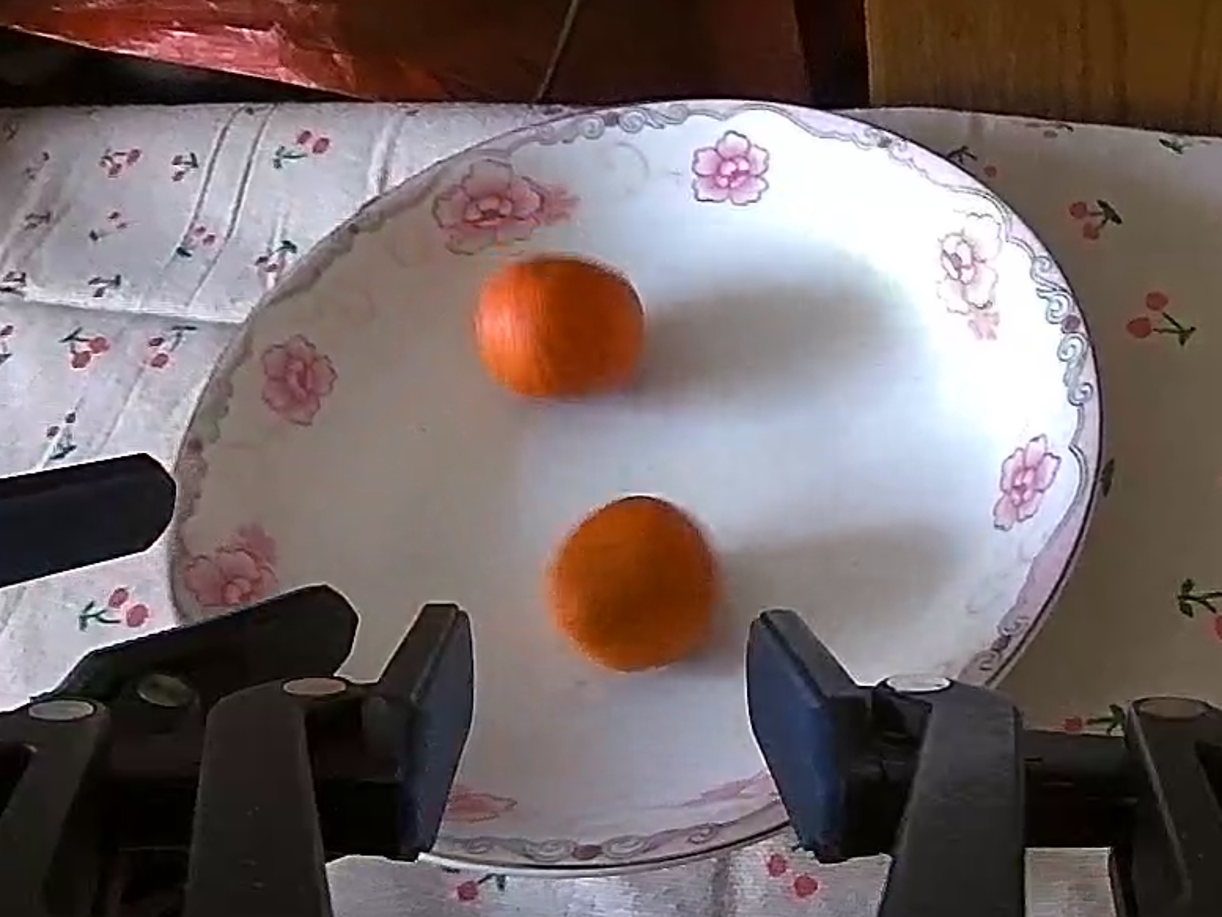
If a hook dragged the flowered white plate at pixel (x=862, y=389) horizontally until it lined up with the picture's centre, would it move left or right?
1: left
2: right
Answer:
1
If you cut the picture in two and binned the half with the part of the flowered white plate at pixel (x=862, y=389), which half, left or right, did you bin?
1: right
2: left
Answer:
1
